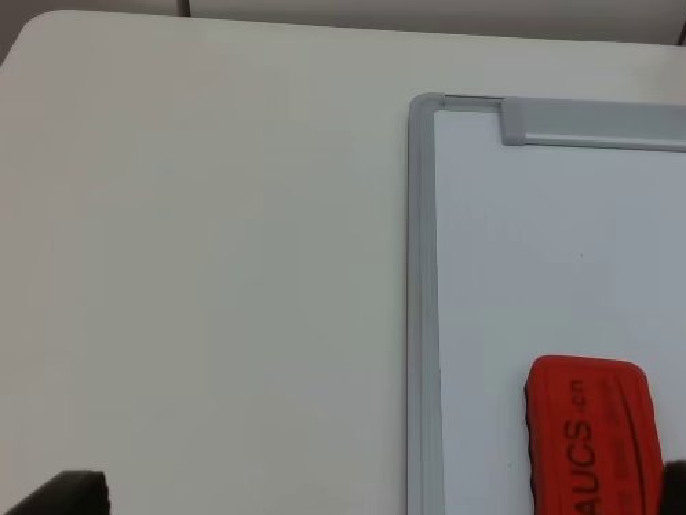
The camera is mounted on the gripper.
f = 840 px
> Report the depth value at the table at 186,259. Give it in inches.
About 19.3in
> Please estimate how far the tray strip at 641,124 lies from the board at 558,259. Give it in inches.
About 5.6in
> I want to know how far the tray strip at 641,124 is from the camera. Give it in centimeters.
About 57.4cm
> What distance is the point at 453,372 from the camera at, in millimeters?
About 441mm
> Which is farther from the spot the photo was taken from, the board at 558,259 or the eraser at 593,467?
The board
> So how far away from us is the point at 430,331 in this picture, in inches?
About 18.0in
